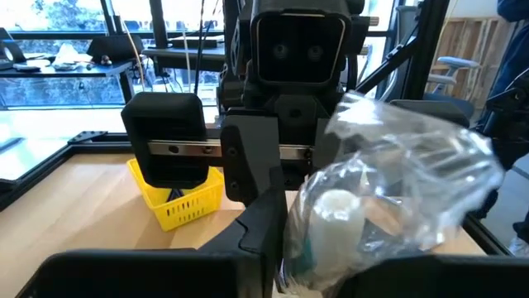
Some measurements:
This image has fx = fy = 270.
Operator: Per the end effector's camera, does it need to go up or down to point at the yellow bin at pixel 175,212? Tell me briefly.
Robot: Should be down.
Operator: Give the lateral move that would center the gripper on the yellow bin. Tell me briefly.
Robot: 138 mm to the left.
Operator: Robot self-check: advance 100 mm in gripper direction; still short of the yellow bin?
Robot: yes
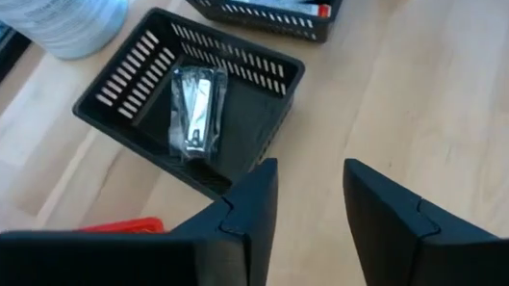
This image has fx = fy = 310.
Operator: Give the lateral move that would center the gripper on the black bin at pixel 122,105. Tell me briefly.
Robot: 151 mm to the left.
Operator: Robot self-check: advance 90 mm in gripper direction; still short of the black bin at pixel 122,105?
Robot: yes
